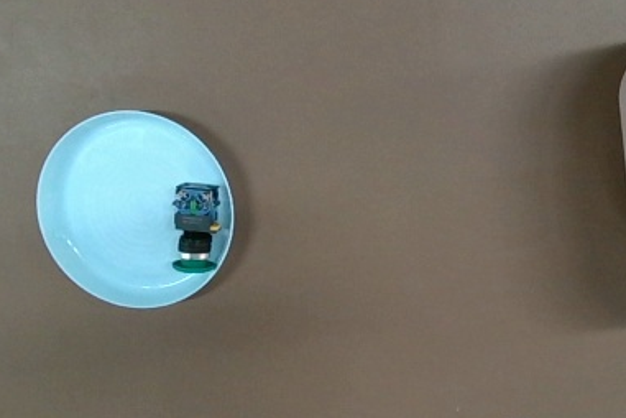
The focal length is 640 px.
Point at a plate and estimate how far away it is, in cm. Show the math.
Position in the image: (110, 175)
Edges: (36, 209), (232, 209)
Apparent size = 232 - 36 = 196 px
Actual size ~ 18.4 cm
Depth = focal length * actual size / apparent size = 640 * 18.4 / 196 = 60.1 cm
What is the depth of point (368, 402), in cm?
62.1
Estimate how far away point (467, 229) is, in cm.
58.4
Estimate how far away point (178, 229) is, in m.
0.595
